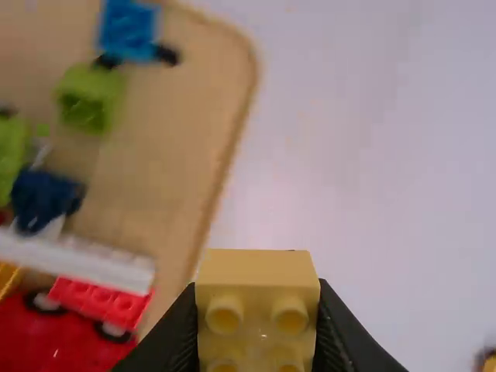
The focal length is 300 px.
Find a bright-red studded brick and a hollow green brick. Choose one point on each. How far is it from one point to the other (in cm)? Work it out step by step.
Bright-red studded brick: pixel (101, 301), depth ≈ 21.2 cm
Hollow green brick: pixel (87, 101), depth ≈ 19.2 cm
Gap in the image plane ≈ 13.5 cm
Depth gap = 21.2 - 19.2 = 2.0 cm
Straight-line distance = √(gap in the image plane² + depth gap²) = √(13.5² + 2.0²) = 13.6 cm
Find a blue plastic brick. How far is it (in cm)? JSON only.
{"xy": [128, 32], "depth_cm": 19.0}
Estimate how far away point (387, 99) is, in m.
0.261
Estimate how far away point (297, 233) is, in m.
0.256
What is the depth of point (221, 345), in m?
0.080
